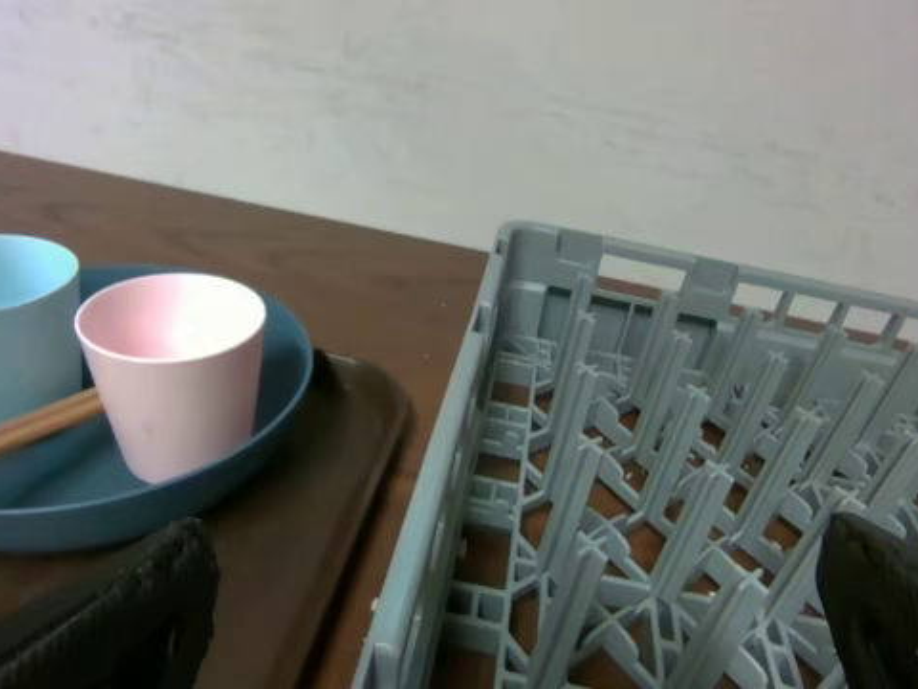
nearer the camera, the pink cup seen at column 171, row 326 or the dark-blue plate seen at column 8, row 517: The dark-blue plate.
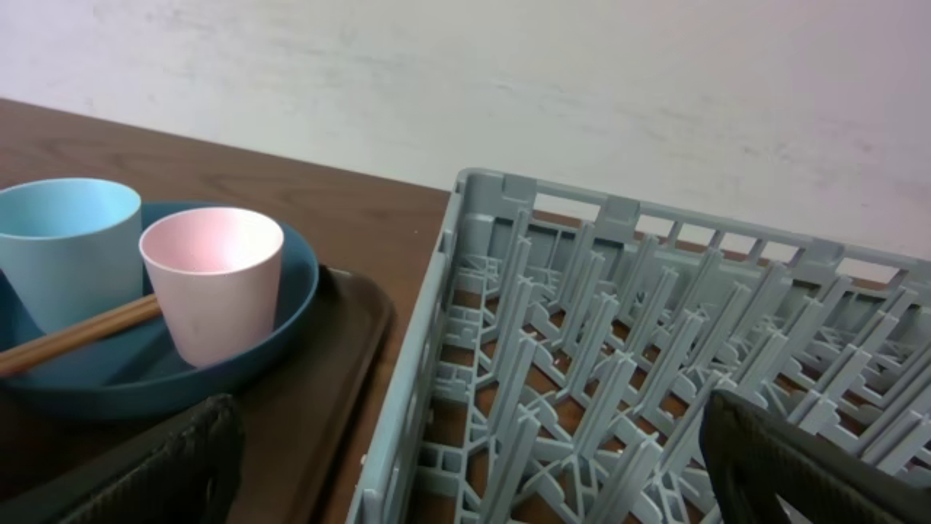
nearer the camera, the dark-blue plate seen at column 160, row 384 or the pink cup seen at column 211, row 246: The dark-blue plate.
